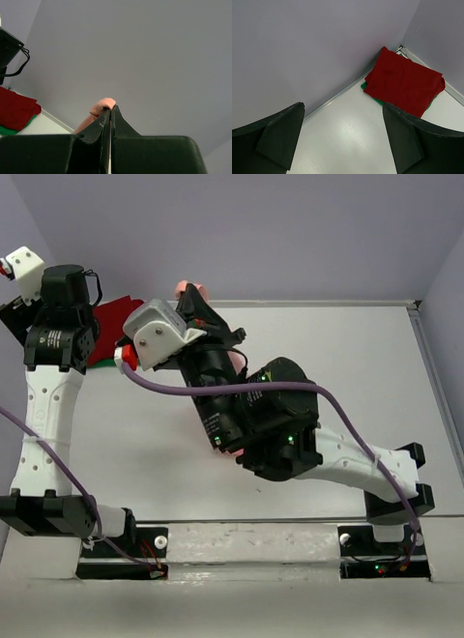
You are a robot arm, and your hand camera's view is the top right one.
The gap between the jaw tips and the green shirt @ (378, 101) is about 15.4 in.
